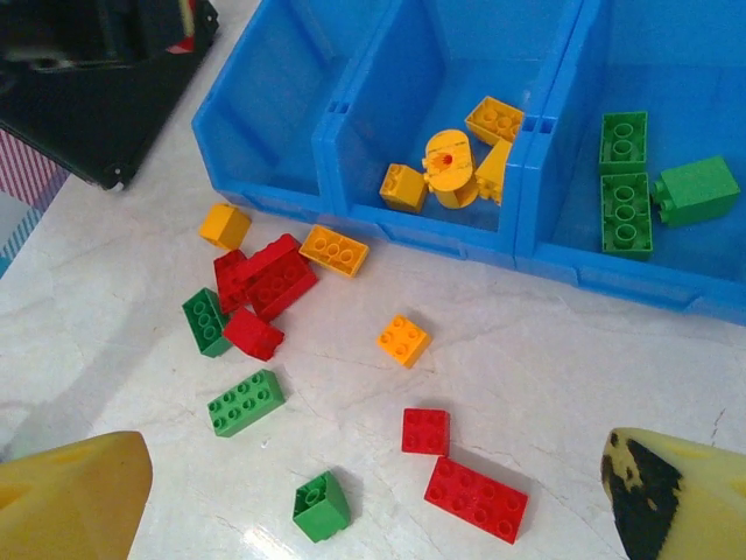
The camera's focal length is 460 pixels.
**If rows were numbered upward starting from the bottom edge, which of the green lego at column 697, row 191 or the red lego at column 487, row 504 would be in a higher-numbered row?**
the green lego

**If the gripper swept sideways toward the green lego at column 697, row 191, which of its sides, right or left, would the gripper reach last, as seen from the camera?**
right

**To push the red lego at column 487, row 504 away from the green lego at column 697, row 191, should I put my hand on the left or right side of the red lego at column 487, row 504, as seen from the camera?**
right

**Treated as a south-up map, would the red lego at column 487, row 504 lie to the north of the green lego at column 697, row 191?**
yes

